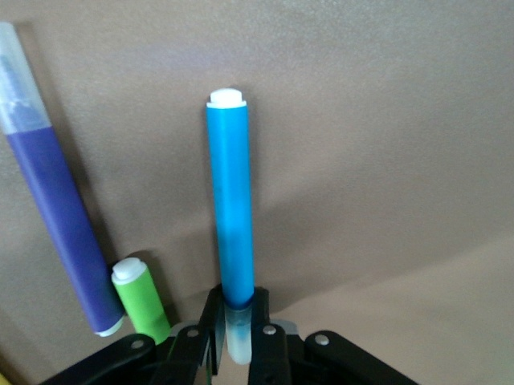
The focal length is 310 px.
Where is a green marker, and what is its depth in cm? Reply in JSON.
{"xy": [132, 281], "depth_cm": 13.6}
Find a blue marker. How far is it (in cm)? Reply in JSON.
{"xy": [27, 128], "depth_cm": 11.1}
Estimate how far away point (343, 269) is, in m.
0.161
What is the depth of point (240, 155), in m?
0.119
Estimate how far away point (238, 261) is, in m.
0.136
